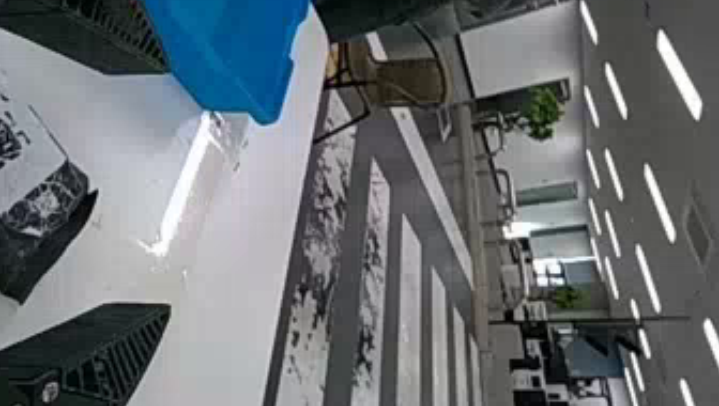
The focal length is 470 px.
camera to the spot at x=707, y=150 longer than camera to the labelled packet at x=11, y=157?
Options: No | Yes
Yes
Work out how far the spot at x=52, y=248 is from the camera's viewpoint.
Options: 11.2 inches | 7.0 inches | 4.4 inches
11.2 inches
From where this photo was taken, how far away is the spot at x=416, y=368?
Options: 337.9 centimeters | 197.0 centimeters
337.9 centimeters
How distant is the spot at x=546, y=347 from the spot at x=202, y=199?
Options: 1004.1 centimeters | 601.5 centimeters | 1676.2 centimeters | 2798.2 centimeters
1004.1 centimeters
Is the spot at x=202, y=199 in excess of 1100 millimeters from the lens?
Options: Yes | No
No
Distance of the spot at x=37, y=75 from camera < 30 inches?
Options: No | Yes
Yes
